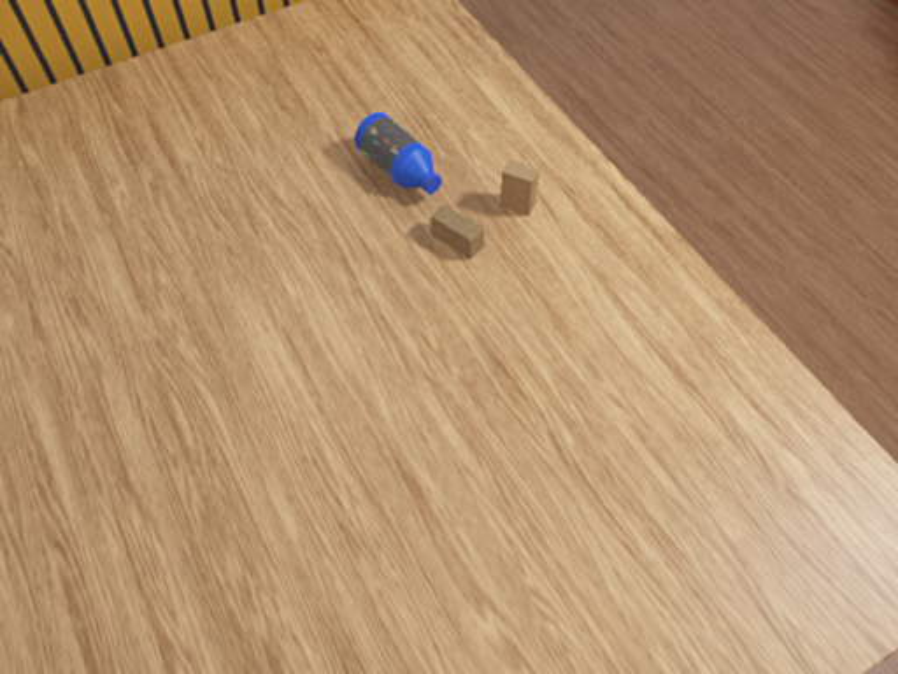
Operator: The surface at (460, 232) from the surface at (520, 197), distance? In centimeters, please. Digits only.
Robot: 11.0
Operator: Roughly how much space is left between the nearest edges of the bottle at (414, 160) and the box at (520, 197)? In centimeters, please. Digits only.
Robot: 8.5
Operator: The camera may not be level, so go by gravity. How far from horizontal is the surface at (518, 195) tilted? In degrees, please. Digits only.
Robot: 90
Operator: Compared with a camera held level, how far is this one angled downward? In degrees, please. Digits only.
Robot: 56
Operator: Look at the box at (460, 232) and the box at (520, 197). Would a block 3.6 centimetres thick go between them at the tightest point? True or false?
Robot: True.
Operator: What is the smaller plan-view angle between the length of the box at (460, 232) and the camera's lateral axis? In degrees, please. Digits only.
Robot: 39
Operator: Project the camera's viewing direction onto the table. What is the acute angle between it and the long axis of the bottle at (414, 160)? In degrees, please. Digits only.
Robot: 39
